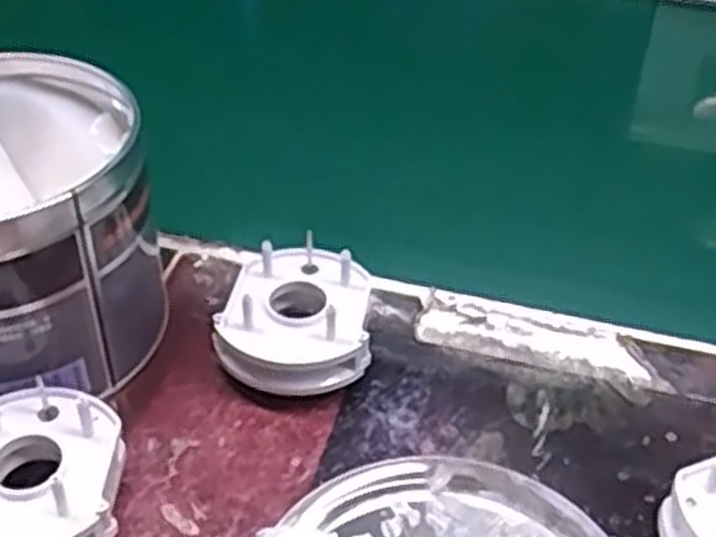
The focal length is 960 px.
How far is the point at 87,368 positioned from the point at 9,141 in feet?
0.36

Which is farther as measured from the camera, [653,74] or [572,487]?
[653,74]

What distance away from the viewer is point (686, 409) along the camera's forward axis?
0.40m

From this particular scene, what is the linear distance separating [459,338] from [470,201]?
648 millimetres

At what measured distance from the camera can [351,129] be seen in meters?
1.02

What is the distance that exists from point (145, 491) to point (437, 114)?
70.1 cm

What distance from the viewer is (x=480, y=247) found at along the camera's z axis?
109.0 centimetres

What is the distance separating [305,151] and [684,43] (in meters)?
0.43

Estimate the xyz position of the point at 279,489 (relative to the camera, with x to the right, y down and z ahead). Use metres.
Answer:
(-0.030, 0.083, 0.363)

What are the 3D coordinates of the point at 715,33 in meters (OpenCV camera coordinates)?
(0.278, -0.182, 0.758)

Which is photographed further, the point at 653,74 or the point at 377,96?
the point at 377,96

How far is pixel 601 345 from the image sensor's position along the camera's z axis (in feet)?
1.40

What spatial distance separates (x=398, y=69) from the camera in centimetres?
95.5

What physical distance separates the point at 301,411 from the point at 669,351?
0.540 ft

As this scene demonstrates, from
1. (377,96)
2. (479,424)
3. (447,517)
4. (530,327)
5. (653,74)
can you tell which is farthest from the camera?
(377,96)

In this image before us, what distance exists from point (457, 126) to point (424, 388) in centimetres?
63.5

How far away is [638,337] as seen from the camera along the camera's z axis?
43.2 cm

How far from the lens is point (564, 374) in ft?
1.36

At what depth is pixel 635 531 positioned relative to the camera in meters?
0.35

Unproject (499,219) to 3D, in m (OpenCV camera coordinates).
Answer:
(0.156, -0.054, 1.068)

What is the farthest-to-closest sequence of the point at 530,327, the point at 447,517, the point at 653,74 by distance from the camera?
the point at 653,74, the point at 530,327, the point at 447,517

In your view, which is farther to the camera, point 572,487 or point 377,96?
point 377,96

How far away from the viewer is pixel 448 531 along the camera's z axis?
0.35 m
